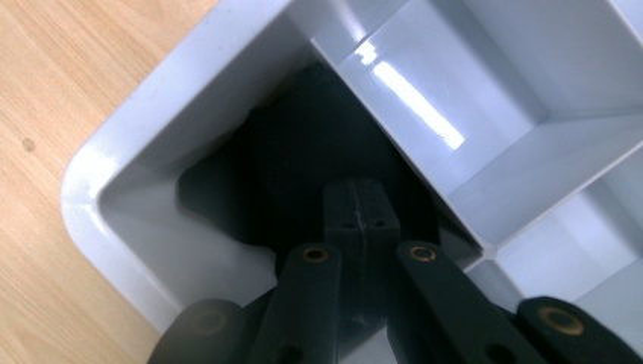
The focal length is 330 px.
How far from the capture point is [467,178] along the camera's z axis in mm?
139

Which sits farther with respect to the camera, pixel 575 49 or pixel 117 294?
pixel 117 294

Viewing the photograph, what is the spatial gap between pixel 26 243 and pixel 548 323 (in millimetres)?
212

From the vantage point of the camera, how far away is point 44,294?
166 mm

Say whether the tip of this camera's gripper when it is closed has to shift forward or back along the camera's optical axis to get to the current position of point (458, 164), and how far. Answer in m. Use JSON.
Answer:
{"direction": "forward", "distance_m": 0.026}

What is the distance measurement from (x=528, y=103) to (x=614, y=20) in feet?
0.177

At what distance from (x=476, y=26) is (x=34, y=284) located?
0.778 ft

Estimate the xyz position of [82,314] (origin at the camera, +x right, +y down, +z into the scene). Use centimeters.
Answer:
(-12.1, 6.8, 16.6)

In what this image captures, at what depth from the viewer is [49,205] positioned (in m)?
0.157

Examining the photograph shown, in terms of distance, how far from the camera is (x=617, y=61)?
87 mm

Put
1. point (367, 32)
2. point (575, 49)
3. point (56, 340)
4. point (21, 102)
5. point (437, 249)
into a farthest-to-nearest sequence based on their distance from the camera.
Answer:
point (56, 340), point (21, 102), point (367, 32), point (575, 49), point (437, 249)

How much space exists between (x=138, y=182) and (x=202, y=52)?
0.037 meters

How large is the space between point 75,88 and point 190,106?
4.71 inches

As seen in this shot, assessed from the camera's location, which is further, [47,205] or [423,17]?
[47,205]

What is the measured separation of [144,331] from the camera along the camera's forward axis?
0.542 ft

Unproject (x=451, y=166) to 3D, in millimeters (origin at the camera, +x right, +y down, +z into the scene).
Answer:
(55, -7, 139)

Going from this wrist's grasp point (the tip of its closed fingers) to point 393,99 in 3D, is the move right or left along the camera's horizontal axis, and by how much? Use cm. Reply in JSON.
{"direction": "right", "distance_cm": 2.1}

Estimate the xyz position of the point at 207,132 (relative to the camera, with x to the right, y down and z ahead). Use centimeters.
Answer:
(-3.1, -1.3, 8.8)

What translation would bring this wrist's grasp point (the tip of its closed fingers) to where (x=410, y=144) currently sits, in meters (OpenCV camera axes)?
(0.029, -0.022, 0.026)

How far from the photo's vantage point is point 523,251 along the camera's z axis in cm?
14.3

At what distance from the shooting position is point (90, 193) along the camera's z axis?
6.7 cm

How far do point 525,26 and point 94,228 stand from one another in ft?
0.445

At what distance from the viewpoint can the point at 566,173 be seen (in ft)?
0.305

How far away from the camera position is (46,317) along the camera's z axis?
0.551 ft

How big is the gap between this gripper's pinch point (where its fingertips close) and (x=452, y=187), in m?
0.055

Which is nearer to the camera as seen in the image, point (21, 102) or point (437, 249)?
point (437, 249)

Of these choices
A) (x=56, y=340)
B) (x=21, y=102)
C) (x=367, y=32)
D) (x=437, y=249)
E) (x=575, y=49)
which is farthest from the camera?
(x=56, y=340)
